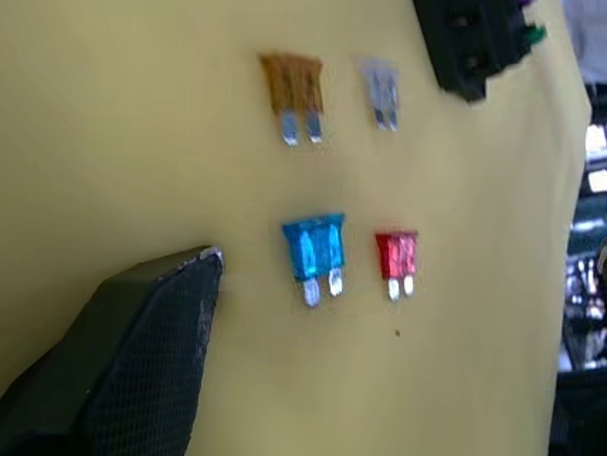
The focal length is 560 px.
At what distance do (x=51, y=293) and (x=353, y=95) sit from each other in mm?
103

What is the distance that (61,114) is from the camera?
0.085 m

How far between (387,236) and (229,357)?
0.067m

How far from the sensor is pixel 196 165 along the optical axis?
10.5 centimetres

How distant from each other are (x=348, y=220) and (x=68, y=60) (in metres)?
0.076

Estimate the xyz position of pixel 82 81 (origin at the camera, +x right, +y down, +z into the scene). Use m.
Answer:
(-0.033, -0.022, 0.088)

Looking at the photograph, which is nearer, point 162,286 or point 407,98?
point 162,286

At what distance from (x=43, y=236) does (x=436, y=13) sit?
179mm

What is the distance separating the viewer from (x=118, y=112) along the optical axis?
9.2cm

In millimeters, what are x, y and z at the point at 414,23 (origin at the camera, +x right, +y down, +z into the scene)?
(44, -80, 218)

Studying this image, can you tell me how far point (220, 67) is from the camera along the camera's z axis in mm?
114

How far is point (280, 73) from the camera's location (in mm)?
127

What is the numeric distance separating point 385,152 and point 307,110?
0.142ft

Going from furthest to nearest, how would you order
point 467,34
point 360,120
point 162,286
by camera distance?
1. point 467,34
2. point 360,120
3. point 162,286

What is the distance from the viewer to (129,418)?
6.8cm

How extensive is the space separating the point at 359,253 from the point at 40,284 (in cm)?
8.3

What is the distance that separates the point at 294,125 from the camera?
0.424 ft

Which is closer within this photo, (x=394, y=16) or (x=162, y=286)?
(x=162, y=286)

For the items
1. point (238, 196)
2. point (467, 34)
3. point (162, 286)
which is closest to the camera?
point (162, 286)

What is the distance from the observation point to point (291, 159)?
128 millimetres

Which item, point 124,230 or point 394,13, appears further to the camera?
point 394,13

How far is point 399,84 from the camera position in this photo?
0.193 meters

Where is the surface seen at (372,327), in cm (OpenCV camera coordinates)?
(1.8, 2.5, 14.4)
